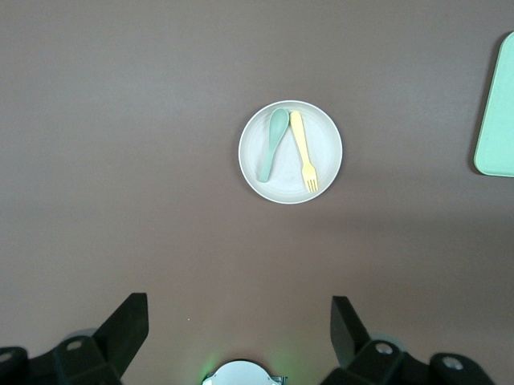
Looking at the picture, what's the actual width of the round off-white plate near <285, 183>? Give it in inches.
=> Approx. 8.0 inches.
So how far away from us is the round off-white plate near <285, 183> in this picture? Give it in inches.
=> Approx. 25.0 inches.
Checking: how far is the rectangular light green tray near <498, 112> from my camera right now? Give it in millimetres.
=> Approx. 592 millimetres.
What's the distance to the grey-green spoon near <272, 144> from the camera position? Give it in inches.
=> Approx. 24.0 inches.
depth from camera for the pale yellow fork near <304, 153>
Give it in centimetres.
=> Approx. 61.4 centimetres.
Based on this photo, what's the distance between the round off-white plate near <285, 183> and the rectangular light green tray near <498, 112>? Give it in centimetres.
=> Approx. 42.9 centimetres.
